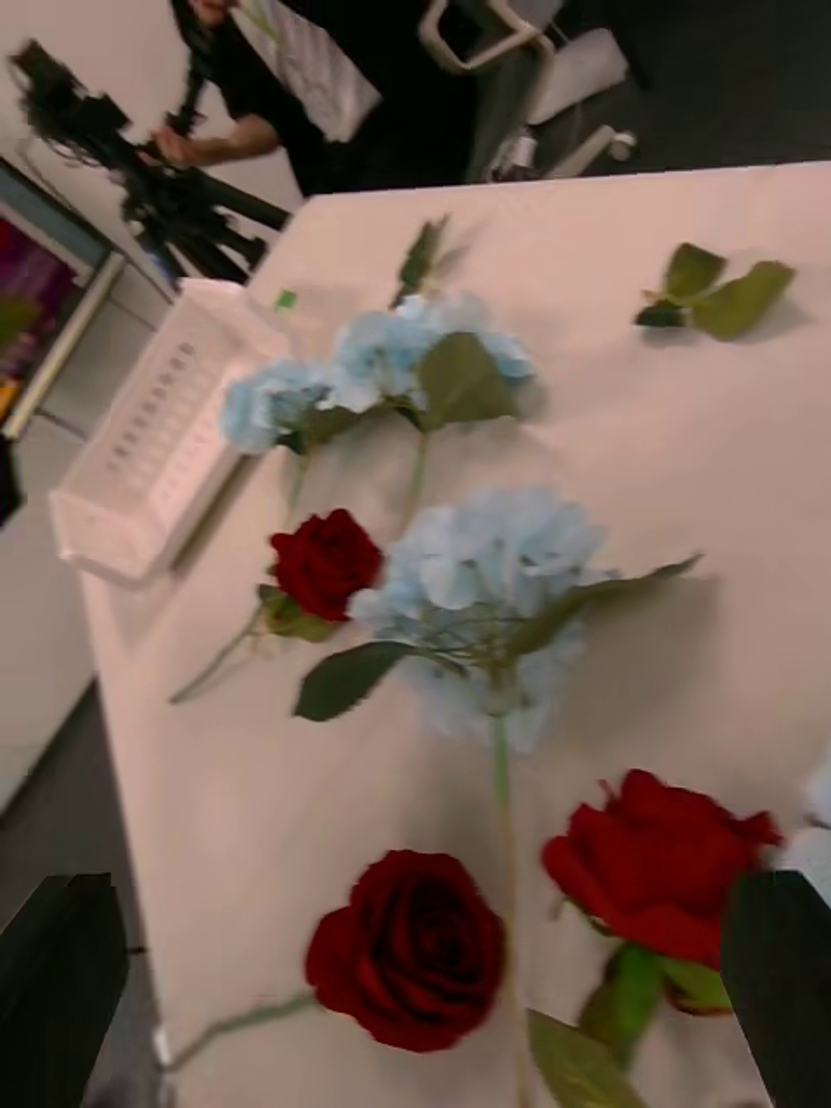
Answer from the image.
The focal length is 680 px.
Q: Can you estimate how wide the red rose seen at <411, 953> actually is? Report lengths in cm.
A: About 7.9 centimeters
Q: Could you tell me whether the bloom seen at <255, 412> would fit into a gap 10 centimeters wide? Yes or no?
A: Yes
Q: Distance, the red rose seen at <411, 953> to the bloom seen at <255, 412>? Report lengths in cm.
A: About 44.5 centimeters
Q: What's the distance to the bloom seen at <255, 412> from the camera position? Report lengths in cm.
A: About 59.8 centimeters
